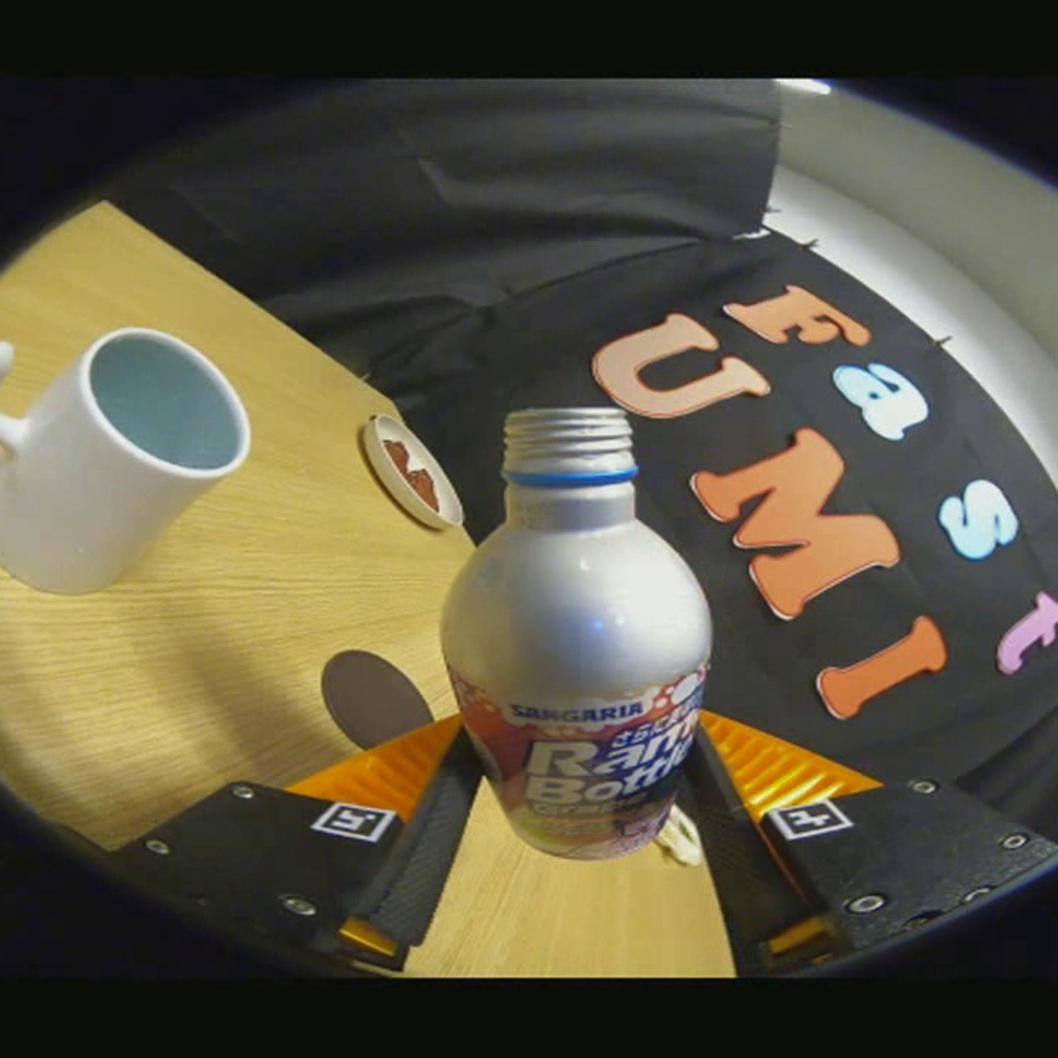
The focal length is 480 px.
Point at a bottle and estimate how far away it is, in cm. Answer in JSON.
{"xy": [573, 622], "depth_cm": 8.9}
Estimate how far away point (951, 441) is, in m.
0.692
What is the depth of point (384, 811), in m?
0.076
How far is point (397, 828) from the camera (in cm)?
7.2
